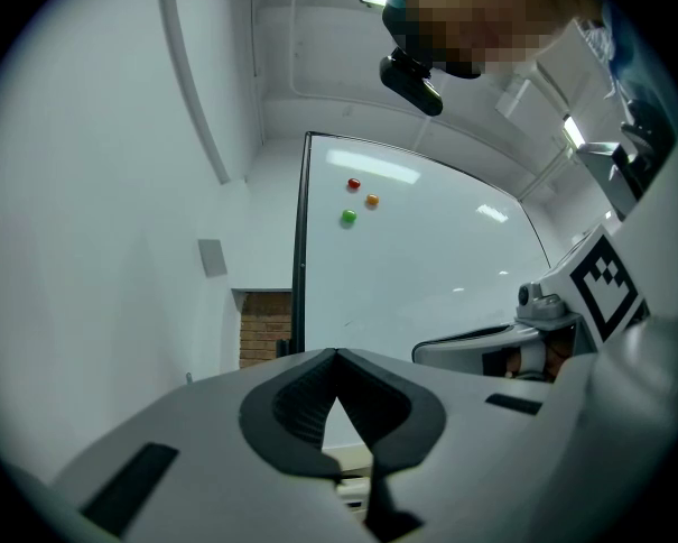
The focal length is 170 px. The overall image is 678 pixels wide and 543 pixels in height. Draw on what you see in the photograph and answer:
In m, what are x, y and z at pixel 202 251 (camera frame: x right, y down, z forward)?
(-0.710, -0.100, 0.730)

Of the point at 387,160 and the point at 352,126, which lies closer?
the point at 387,160

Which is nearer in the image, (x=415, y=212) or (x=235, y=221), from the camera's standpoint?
(x=415, y=212)

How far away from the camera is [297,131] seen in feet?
4.43

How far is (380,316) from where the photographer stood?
0.27 m

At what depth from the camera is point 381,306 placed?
0.27 m

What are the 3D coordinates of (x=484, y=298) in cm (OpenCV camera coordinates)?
(34.4, 6.6, 32.7)

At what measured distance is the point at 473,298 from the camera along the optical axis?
1.048 ft

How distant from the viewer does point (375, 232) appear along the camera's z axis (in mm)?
322

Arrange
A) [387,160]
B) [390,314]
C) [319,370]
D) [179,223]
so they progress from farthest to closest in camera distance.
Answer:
1. [179,223]
2. [387,160]
3. [390,314]
4. [319,370]

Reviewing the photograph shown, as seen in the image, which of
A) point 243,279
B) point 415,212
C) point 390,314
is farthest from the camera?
point 243,279

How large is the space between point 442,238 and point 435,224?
3.8 cm

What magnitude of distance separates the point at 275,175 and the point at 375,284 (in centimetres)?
144.3

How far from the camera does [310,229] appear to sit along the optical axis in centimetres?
29.4

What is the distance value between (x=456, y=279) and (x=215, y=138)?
1.24 metres

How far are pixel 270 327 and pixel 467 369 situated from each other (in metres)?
1.10

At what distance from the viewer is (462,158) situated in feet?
5.32

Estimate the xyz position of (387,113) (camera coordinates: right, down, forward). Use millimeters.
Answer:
(468, -1492, 1218)

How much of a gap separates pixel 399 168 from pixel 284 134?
1581 millimetres

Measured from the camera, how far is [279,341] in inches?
8.29

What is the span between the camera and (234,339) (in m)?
0.92

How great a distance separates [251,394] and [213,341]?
1017 millimetres
